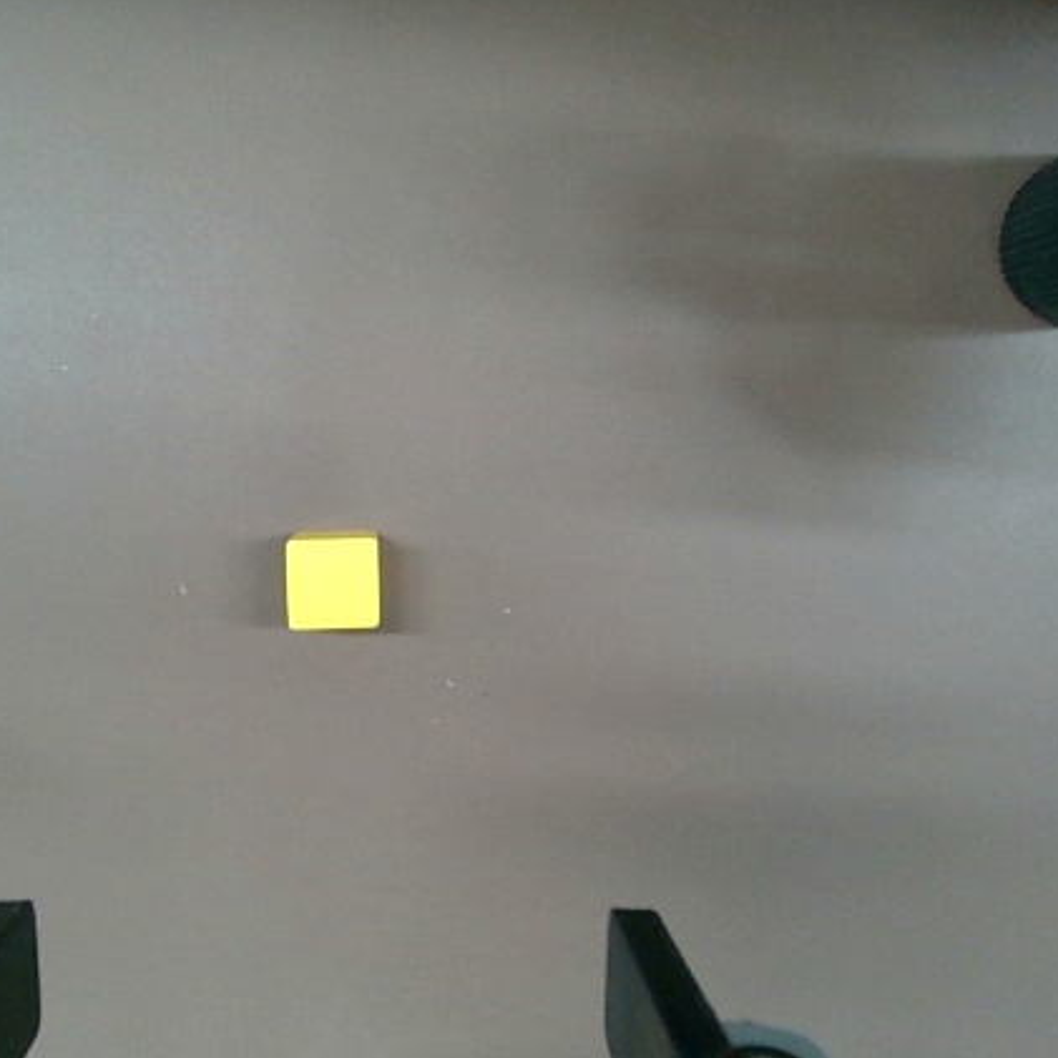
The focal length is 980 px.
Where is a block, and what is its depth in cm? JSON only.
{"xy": [330, 569], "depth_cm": 52.5}
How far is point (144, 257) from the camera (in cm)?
54.9
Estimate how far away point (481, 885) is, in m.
0.603
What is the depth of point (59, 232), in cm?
54.7
